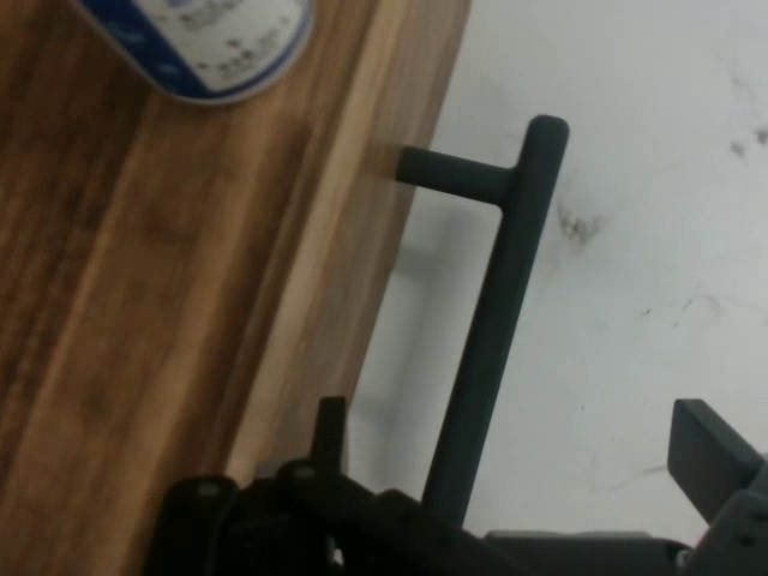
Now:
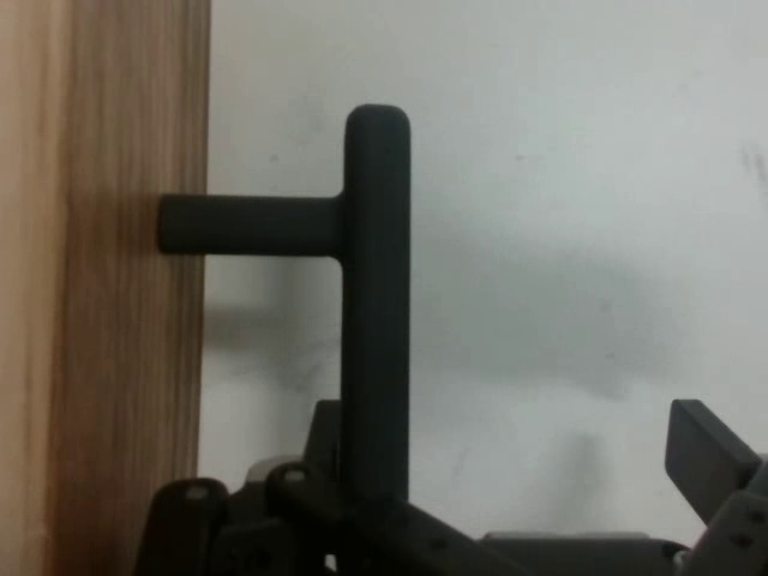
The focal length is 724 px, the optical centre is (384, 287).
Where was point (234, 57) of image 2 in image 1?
out of view
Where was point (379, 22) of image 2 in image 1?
out of view
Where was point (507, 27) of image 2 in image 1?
out of view
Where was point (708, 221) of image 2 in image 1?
out of view
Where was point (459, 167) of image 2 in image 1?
out of view
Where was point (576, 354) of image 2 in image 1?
out of view
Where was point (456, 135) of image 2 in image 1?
out of view
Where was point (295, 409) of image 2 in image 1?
out of view
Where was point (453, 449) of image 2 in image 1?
out of view
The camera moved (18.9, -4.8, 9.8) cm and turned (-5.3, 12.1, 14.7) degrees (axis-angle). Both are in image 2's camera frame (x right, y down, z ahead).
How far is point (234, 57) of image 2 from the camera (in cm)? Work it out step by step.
In image 1: out of view, so can't triangulate
Depth ≈ 23.6 cm
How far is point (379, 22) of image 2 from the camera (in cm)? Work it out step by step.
In image 1: out of view, so can't triangulate
Depth ≈ 23.9 cm
